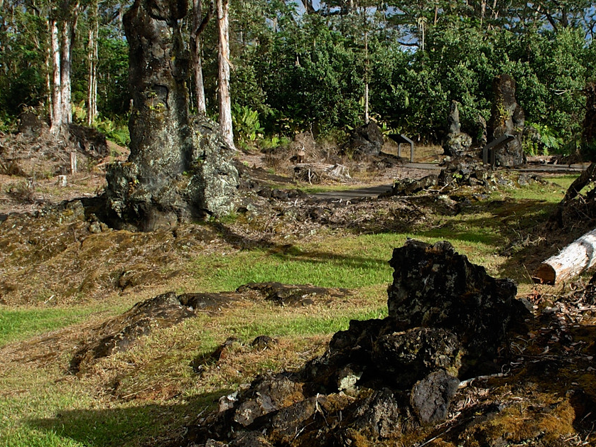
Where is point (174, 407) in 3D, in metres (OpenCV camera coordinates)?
(-0.88, 1.34, 5.83)

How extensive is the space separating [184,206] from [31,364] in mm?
5732

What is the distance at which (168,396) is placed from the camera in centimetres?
609

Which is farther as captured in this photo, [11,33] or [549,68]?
[11,33]

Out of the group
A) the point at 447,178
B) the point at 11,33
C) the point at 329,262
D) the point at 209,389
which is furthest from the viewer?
the point at 11,33

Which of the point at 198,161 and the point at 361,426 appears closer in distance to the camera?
the point at 361,426

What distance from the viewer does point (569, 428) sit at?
3354mm

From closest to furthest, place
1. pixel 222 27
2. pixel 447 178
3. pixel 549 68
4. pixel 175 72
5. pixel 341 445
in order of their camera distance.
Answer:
pixel 341 445, pixel 175 72, pixel 447 178, pixel 222 27, pixel 549 68

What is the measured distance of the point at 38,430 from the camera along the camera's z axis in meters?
5.84

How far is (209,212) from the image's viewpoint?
43.4 feet

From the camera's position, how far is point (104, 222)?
43.6ft

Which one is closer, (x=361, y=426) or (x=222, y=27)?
(x=361, y=426)

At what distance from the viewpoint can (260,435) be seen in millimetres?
4033

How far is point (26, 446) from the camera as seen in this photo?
5575 millimetres

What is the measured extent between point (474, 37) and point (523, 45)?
206cm

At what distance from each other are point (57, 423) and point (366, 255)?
240 inches

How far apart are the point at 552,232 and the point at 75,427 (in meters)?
6.96

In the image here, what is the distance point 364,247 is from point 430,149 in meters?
19.8

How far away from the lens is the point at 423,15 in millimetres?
37376

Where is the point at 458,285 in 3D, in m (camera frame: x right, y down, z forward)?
(0.95, 0.37, 4.53)

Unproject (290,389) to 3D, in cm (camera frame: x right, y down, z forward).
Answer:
(-4, 95, 452)

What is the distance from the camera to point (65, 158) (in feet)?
78.3

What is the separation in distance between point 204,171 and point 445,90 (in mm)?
19491
